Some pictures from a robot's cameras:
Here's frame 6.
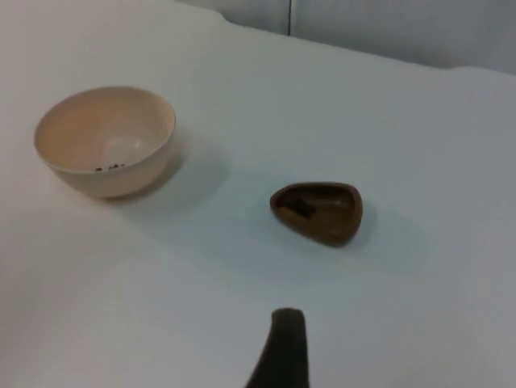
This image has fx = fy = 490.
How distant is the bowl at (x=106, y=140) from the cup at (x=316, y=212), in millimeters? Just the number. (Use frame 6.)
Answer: 267
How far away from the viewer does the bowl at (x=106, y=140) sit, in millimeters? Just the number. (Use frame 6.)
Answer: 586
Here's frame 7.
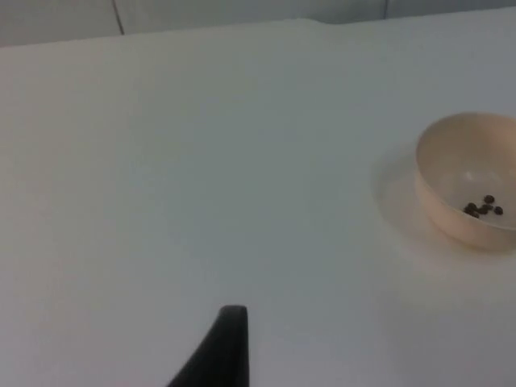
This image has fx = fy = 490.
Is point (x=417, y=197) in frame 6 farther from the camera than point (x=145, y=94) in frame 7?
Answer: nope
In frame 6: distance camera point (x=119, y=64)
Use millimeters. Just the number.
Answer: 728
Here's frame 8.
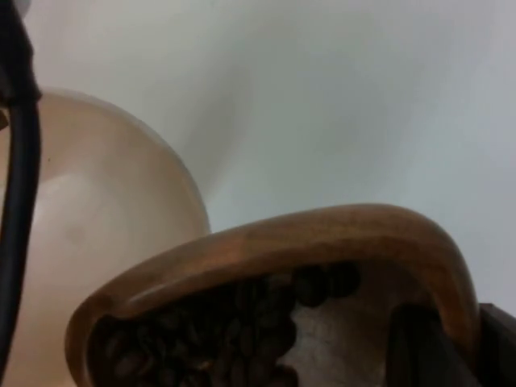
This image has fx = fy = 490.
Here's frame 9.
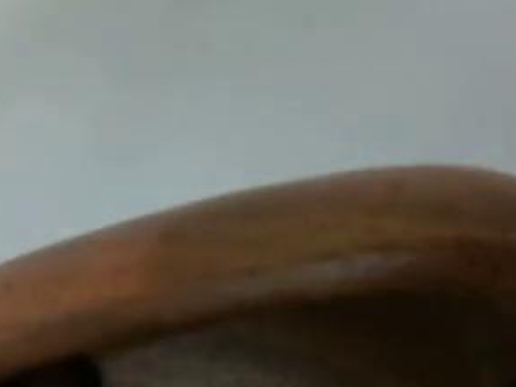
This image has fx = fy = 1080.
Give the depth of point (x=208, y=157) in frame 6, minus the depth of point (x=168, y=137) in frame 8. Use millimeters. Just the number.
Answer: 219
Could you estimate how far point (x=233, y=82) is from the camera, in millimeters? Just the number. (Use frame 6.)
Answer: 696
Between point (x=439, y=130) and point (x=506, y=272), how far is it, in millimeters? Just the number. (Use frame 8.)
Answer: 127
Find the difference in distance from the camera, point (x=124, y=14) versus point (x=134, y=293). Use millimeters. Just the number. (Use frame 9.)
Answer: 198
